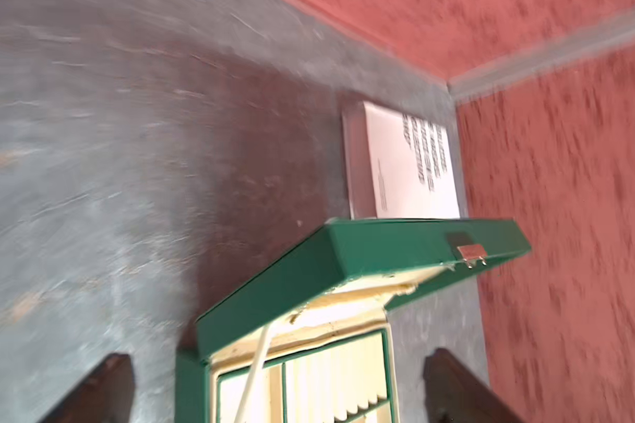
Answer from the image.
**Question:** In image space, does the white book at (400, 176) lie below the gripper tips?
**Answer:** no

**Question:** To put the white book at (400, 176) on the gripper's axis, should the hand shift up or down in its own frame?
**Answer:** down

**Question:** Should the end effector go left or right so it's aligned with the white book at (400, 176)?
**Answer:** right

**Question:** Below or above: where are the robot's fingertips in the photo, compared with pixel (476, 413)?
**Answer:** above

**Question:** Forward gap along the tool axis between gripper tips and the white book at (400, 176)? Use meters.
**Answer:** ~0.377 meters

